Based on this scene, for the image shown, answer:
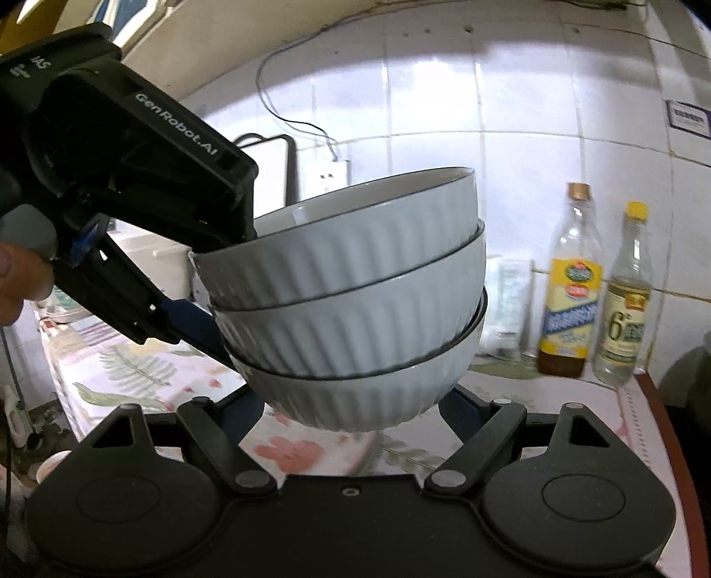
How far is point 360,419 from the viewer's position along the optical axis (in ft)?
0.311

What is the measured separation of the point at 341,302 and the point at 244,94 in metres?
0.778

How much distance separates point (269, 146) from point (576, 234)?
57.5cm

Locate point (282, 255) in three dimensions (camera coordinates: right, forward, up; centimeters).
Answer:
(-1.5, 7.2, 1.2)

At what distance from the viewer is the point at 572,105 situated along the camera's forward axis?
0.329 metres

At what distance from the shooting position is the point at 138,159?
0.079 metres

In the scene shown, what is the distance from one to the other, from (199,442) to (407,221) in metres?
0.071

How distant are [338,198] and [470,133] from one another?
0.389 m

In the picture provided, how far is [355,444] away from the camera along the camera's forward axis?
263 mm

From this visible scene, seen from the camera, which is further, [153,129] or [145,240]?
[145,240]

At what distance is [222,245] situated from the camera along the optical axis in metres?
0.099

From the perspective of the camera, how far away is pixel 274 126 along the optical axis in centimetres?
60.6

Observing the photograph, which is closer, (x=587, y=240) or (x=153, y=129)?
(x=153, y=129)

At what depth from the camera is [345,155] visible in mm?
549

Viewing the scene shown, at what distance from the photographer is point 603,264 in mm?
344

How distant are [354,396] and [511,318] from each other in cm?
42.3

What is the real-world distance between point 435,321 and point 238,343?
0.057 metres

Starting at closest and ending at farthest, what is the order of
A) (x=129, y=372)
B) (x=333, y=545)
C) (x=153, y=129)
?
1. (x=333, y=545)
2. (x=153, y=129)
3. (x=129, y=372)

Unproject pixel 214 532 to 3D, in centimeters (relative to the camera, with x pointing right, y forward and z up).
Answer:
(-2.2, 4.1, -3.6)

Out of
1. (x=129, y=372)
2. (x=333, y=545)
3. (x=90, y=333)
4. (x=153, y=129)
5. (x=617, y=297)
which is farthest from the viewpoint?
(x=90, y=333)

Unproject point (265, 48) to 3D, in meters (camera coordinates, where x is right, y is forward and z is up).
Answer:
(-0.183, 0.540, 0.570)

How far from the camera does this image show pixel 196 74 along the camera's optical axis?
0.613m

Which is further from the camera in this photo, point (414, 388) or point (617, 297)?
point (617, 297)
